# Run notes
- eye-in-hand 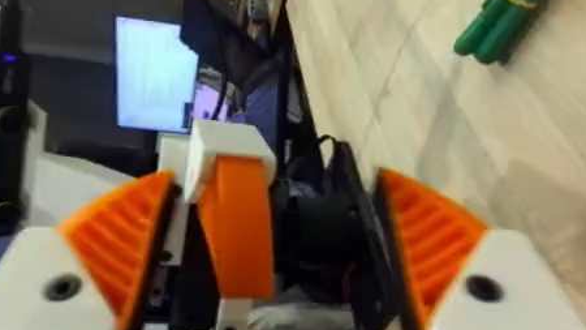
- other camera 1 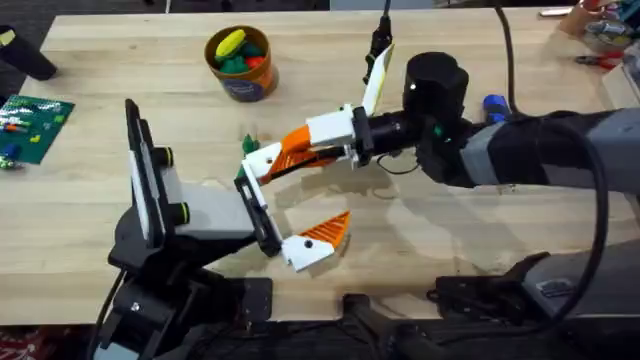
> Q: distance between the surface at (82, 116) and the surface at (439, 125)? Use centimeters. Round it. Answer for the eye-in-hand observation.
It's about 244 cm.
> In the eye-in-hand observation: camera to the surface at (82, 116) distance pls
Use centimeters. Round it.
245 cm.
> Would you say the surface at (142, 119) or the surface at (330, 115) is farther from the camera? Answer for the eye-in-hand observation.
The surface at (142, 119) is the farther one.
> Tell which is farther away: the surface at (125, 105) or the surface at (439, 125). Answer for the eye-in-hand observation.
The surface at (125, 105) is the farther one.
